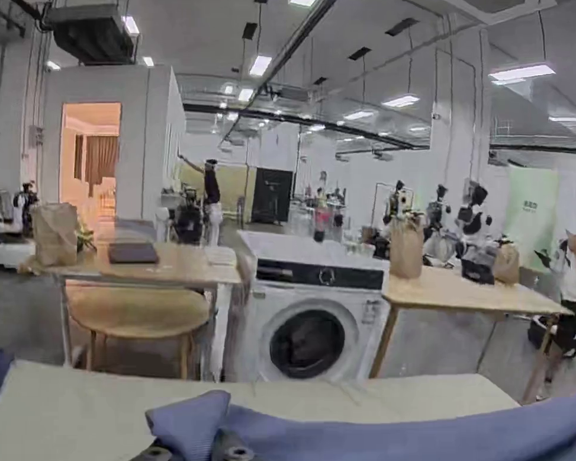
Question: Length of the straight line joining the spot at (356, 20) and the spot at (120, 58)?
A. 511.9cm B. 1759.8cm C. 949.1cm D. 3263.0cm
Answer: A

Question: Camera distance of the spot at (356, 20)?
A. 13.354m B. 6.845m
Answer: B

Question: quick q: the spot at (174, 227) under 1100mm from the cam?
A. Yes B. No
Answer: B

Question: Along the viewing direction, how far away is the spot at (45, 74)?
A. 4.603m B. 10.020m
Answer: A

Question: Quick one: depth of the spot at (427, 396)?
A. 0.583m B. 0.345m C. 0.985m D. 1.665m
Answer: C

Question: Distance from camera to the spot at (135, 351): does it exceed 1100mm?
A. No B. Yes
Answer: B

